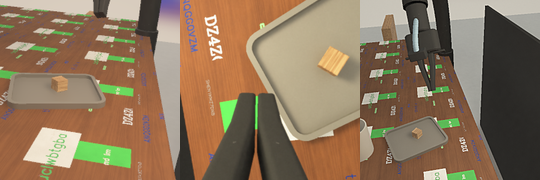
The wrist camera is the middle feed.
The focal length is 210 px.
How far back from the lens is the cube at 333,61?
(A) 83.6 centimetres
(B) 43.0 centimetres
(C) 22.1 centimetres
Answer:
(C) 22.1 centimetres
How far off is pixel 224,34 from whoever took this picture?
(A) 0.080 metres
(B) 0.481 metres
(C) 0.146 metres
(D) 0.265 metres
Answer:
(D) 0.265 metres
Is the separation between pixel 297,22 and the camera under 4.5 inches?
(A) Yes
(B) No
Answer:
(B) No
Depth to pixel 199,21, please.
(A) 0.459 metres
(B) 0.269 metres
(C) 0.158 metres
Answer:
(B) 0.269 metres
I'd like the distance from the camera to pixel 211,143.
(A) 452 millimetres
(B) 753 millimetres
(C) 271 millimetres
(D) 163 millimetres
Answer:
(C) 271 millimetres
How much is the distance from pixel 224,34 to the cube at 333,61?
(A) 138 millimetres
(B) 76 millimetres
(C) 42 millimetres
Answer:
(A) 138 millimetres
